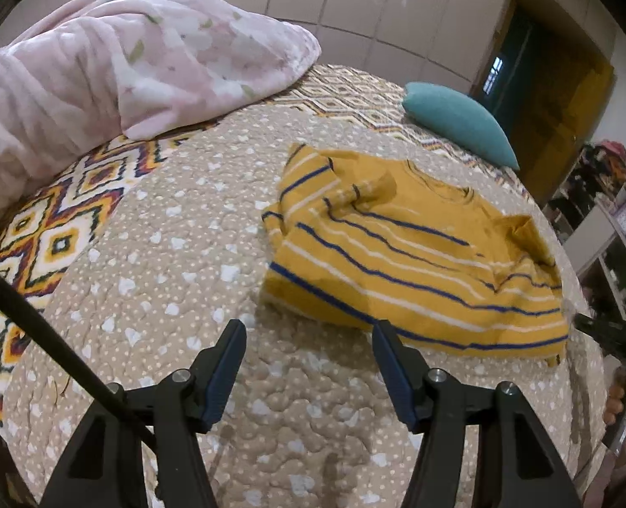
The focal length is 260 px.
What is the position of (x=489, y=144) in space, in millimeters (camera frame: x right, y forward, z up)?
(529, 590, 328)

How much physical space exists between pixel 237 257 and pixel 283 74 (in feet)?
1.80

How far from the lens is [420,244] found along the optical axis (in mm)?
238

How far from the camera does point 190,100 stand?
320 millimetres

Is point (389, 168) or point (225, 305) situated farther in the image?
point (389, 168)

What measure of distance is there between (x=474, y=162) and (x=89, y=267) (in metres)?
0.82

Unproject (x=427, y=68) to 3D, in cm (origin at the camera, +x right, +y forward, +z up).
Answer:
(88.8, 146.3, 143.0)

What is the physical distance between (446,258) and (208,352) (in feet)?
0.74

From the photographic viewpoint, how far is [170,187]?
0.26 meters

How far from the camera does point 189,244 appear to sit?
216mm

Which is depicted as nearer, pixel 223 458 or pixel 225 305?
pixel 223 458

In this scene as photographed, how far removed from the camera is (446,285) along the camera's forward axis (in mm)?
201

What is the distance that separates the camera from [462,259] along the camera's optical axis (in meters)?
0.23

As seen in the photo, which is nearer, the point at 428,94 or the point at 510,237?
the point at 510,237

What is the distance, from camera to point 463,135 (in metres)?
0.60

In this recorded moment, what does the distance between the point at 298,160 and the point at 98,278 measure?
0.24 m

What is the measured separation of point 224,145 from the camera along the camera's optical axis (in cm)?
33.9

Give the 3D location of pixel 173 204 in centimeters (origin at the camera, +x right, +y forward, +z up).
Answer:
(-14.8, 24.3, 5.4)

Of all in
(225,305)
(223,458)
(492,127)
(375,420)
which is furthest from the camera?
(492,127)

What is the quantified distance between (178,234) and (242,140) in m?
0.21

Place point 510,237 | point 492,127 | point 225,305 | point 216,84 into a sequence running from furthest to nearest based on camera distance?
point 492,127
point 216,84
point 510,237
point 225,305

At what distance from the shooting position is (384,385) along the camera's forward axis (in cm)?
17.6

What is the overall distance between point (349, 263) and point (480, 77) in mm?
2452
